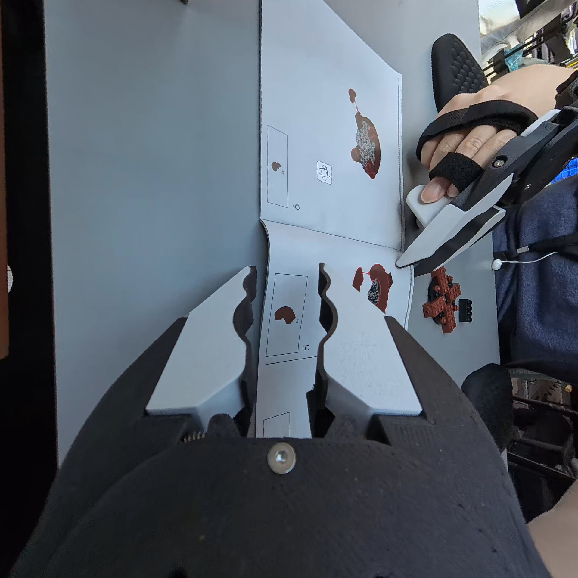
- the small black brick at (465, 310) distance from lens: 334mm
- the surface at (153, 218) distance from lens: 124mm
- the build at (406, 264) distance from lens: 226mm
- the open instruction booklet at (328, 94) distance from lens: 203mm
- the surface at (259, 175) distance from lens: 162mm
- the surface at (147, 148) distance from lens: 124mm
